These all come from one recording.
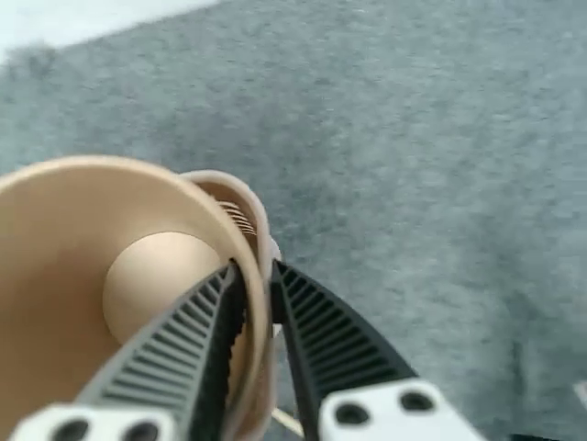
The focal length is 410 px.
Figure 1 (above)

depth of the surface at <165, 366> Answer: 88 millimeters
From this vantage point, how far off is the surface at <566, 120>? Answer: 312 millimeters
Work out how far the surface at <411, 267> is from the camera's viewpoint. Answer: 282 millimeters
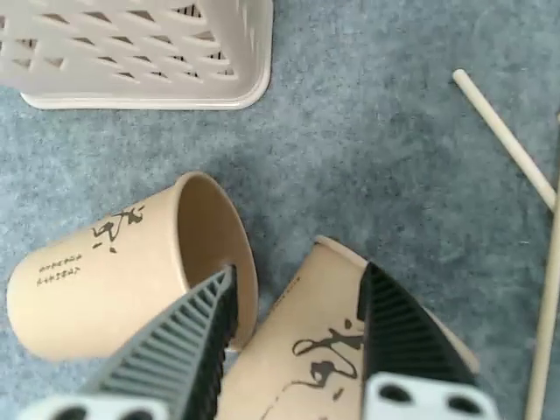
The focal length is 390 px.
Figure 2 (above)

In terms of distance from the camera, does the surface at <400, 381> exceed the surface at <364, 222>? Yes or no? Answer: no
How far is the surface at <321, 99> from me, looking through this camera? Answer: 207 millimeters
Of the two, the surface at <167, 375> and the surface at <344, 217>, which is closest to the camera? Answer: the surface at <167, 375>
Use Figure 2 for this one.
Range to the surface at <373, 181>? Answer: 199 millimeters
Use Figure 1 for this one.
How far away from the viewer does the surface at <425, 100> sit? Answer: 309 millimeters
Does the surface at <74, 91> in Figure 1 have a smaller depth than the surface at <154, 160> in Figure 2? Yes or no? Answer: no
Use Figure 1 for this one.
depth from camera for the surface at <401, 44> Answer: 318 millimeters
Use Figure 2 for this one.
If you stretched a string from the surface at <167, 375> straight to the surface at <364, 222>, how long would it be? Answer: 136 millimeters
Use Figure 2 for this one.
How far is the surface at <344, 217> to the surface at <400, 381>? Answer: 127 millimeters
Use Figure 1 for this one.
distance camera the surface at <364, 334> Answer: 96 millimeters
